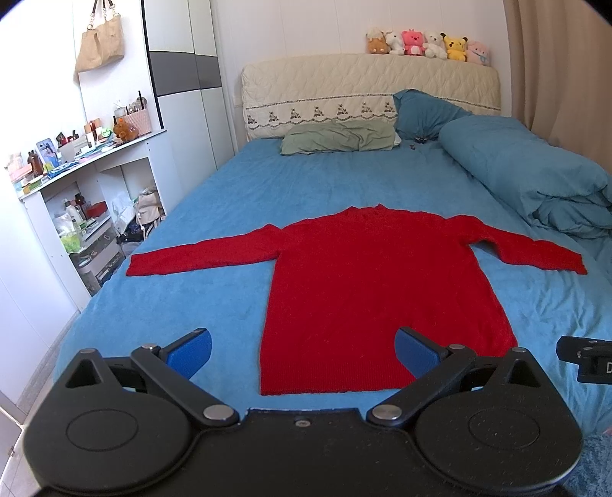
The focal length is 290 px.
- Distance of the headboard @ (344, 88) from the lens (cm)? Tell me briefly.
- The headboard @ (344, 88) is at a depth of 154.8 cm.
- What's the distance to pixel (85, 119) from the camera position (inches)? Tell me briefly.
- Measured from the camera, pixel (85, 119) is 38.7 in away.
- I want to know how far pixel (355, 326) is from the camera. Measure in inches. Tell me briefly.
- The depth of pixel (355, 326) is 17.7 in.
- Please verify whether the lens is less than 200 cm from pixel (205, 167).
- Yep.
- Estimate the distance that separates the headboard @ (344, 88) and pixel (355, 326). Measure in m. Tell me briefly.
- The real-world distance between the headboard @ (344, 88) and pixel (355, 326) is approximately 1.647 m.
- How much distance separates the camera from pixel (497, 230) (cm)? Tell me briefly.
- In this image, the depth of pixel (497, 230) is roughly 61.8 cm.
